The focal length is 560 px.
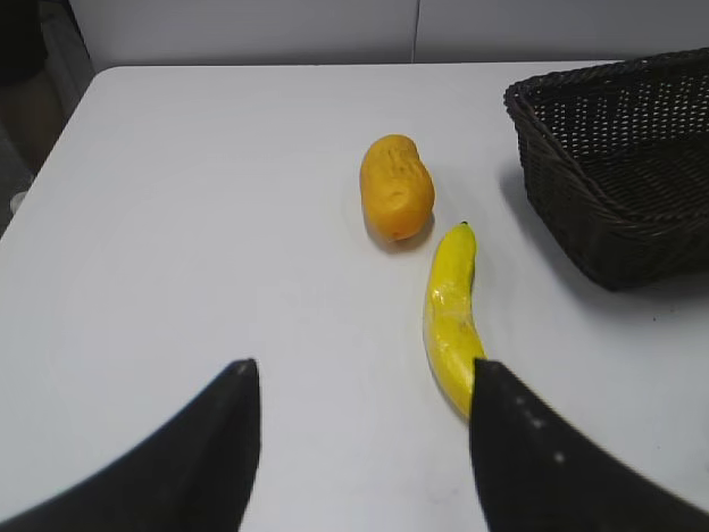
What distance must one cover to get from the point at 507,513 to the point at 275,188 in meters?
0.39

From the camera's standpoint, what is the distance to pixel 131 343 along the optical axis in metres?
0.36

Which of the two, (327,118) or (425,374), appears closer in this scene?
(425,374)

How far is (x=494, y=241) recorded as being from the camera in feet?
1.37

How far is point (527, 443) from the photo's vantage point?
0.09 m

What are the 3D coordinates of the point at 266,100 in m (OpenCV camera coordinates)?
(-0.088, -0.165, 0.553)

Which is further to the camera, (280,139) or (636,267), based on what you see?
(280,139)

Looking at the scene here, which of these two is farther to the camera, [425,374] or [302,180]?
[302,180]

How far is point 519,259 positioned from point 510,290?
1.21 inches

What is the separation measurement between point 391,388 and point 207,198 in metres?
0.23

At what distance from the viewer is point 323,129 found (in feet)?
1.70

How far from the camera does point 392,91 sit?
558mm

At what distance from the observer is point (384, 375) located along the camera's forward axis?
0.34 meters

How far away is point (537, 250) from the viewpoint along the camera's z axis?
410mm

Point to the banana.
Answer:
(450, 316)

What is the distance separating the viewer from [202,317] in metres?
0.38

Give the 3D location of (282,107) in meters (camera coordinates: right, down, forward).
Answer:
(-0.071, -0.156, 0.544)

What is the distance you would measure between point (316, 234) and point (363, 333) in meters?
0.10
